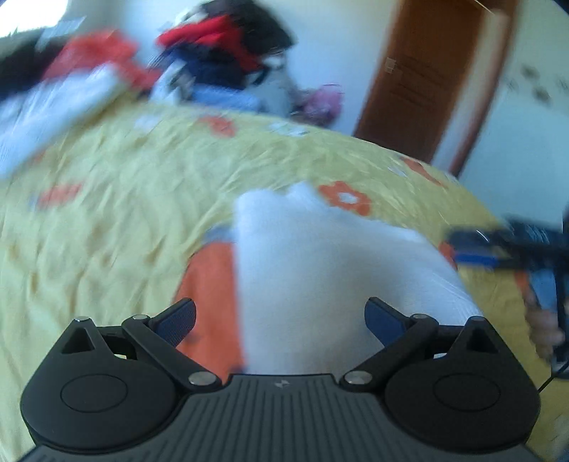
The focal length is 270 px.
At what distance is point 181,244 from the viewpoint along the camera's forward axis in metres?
0.253

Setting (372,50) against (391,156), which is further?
(372,50)

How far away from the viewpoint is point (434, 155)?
7.620ft

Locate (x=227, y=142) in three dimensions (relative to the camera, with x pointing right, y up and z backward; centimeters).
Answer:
(-10.1, 17.7, -46.9)

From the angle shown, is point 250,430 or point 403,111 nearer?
point 250,430

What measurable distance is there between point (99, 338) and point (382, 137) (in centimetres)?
259.2

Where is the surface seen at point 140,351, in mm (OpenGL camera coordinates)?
(-45, -36, -70)

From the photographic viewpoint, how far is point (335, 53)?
1.837 metres

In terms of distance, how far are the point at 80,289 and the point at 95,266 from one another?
0.029m

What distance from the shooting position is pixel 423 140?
2253 mm

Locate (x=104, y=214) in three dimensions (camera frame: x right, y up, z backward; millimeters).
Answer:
(-199, 26, -250)

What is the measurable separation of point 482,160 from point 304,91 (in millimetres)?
1455

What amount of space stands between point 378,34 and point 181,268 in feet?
8.125

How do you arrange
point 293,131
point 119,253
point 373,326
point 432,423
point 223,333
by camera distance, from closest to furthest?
1. point 432,423
2. point 373,326
3. point 223,333
4. point 119,253
5. point 293,131

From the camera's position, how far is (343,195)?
1.403 feet

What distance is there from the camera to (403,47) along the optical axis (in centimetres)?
170.0

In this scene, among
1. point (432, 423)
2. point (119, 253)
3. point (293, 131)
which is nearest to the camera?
point (432, 423)

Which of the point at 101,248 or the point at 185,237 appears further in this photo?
the point at 185,237

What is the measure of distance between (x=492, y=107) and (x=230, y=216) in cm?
154.9

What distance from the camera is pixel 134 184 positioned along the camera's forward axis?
305 mm

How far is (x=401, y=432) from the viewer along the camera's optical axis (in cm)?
4.1

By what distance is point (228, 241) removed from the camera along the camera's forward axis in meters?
0.274

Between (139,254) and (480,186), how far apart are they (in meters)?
1.537
